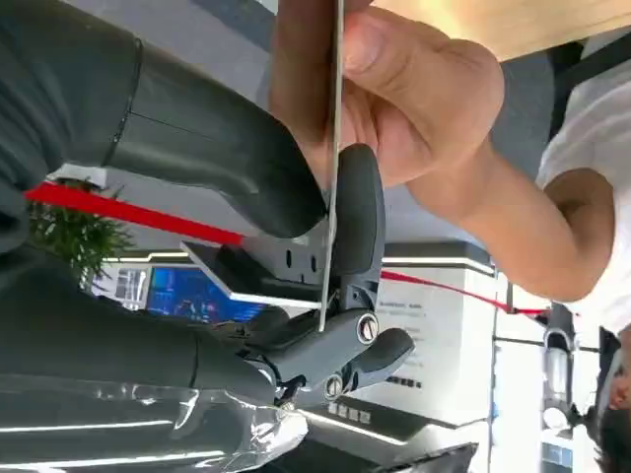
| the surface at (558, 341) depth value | 152 centimeters |
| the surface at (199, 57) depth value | 176 centimeters |
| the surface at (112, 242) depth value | 250 centimeters |
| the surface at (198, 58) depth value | 177 centimeters |
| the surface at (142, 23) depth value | 157 centimeters |
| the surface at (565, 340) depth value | 151 centimeters |
